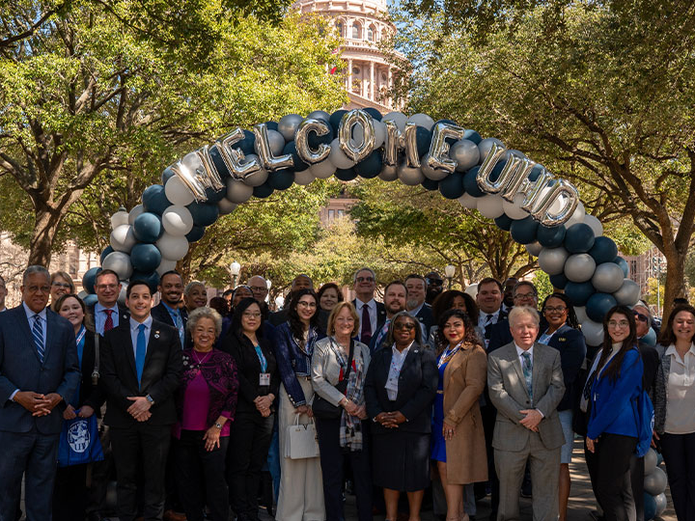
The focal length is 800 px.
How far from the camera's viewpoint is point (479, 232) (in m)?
32.4

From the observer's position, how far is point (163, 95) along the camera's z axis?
17.4 meters

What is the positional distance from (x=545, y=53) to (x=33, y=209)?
58.2 feet

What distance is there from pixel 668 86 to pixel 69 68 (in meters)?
11.0

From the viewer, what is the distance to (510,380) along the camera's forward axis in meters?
6.60

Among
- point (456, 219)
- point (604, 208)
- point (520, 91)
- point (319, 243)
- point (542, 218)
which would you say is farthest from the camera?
point (319, 243)

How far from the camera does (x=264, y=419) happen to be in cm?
704

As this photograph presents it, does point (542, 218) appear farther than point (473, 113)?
No

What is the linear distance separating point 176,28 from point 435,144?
15.6ft

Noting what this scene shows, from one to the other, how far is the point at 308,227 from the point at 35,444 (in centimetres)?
2793

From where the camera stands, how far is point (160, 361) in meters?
6.37

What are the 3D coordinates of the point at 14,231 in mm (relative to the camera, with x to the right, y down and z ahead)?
(-12296, -1089, 29714)

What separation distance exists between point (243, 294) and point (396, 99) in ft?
40.8

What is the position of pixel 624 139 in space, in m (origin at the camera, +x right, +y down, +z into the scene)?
(5.91, -2.59, 16.95)

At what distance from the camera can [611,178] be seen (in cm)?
1959

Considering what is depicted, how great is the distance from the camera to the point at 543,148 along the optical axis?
1757 centimetres

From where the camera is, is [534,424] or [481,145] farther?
[481,145]

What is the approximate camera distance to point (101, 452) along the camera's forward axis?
6.48 meters

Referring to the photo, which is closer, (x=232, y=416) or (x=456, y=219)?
(x=232, y=416)

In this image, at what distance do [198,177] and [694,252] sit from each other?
49.6 metres

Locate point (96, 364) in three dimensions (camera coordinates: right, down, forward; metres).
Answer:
(-2.05, 0.85, 6.53)

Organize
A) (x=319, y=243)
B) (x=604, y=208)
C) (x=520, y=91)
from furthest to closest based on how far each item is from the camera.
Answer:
(x=319, y=243) > (x=604, y=208) > (x=520, y=91)

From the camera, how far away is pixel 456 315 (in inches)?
274
